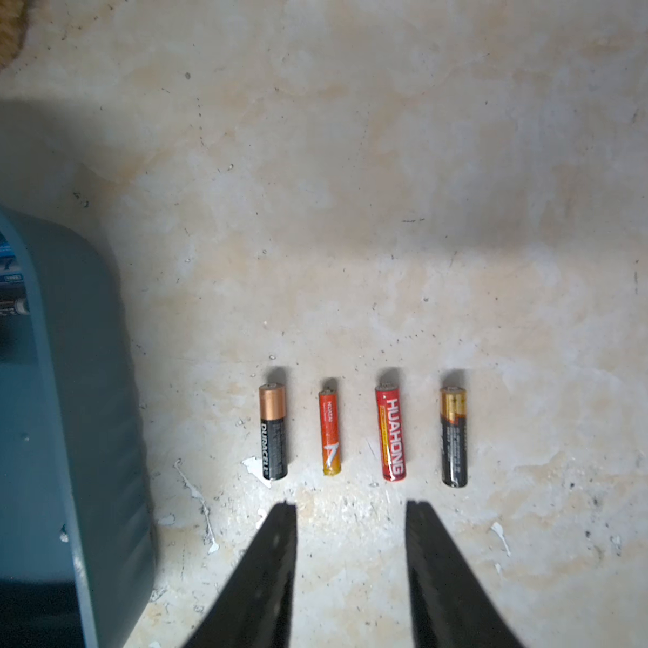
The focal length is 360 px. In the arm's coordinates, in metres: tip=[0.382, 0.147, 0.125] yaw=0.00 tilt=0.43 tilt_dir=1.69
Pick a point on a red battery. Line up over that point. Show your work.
Red battery: at (386, 392)
Where the gripper would land: (353, 407)
Offset right in the image ≈ 0.017 m
Offset up in the image ≈ 0.011 m
Image right, in the arm's axes = (cos(yaw), sin(yaw)) = (cos(0.00), sin(0.00)) = (1.000, 0.000)
Image up, in the arm's axes = (-sin(yaw), cos(yaw)) = (0.000, 1.000)
Move = offset right * image right + offset up * image up = 0.017 * (1.000, 0.000) + 0.011 * (0.000, 1.000) = (0.017, 0.011) m
Goal = tip + move = (0.382, 0.147) + (0.017, 0.011) = (0.399, 0.158) m
Length of the move = sqrt(0.017^2 + 0.011^2) = 0.02025 m
Already lined up (within 0.02 m)? 0.02025 >= 0.02, so no
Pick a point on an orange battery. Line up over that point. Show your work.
Orange battery: at (329, 399)
Where the gripper would land: (353, 407)
Offset right in the image ≈ -0.014 m
Offset up in the image ≈ 0.007 m
Image right, in the arm's axes = (cos(yaw), sin(yaw)) = (cos(0.00), sin(0.00)) = (1.000, 0.000)
Image up, in the arm's axes = (-sin(yaw), cos(yaw)) = (0.000, 1.000)
Move = offset right * image right + offset up * image up = -0.014 * (1.000, 0.000) + 0.007 * (0.000, 1.000) = (-0.014, 0.007) m
Goal = tip + move = (0.382, 0.147) + (-0.014, 0.007) = (0.368, 0.154) m
Length of the move = sqrt((-0.014)^2 + 0.007^2) = 0.016 m
Already lined up (within 0.02 m)? 0.016 < 0.02, so yes
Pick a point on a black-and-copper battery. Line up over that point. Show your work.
Black-and-copper battery: at (451, 395)
Where the gripper would land: (353, 407)
Offset right in the image ≈ 0.051 m
Offset up in the image ≈ 0.010 m
Image right, in the arm's axes = (cos(yaw), sin(yaw)) = (cos(0.00), sin(0.00)) = (1.000, 0.000)
Image up, in the arm's axes = (-sin(yaw), cos(yaw)) = (0.000, 1.000)
Move = offset right * image right + offset up * image up = 0.051 * (1.000, 0.000) + 0.010 * (0.000, 1.000) = (0.051, 0.010) m
Goal = tip + move = (0.382, 0.147) + (0.051, 0.010) = (0.433, 0.157) m
Length of the move = sqrt(0.051^2 + 0.010^2) = 0.052 m
Already lined up (within 0.02 m)? 0.052 >= 0.02, so no
